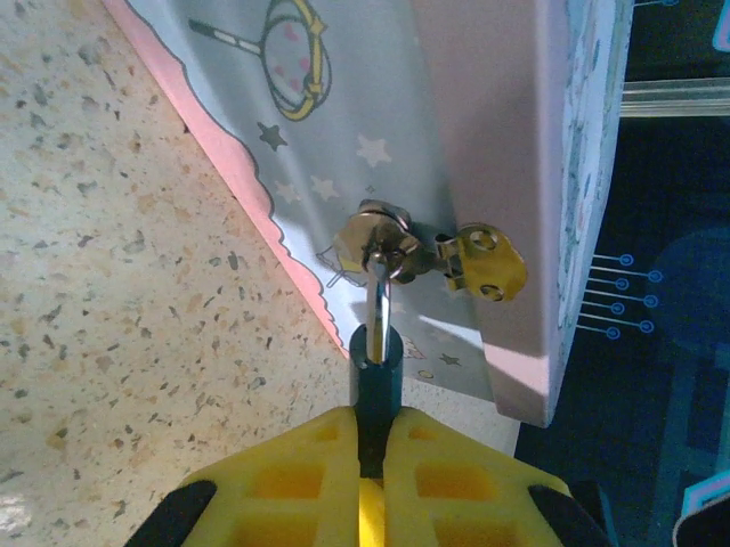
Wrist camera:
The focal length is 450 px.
camera distance: the surface at (382,295) less than the surface at (707,80)? yes
How far from the camera would you say the surface at (254,72) is? 7.3 centimetres
Looking at this photo, what's the depth of the surface at (201,384)? 11.1 centimetres
Tell me how far it is between the surface at (201,384) and the surface at (707,80). 79.8 centimetres
Distance, the surface at (382,295) to the surface at (700,205)? 72.8 centimetres
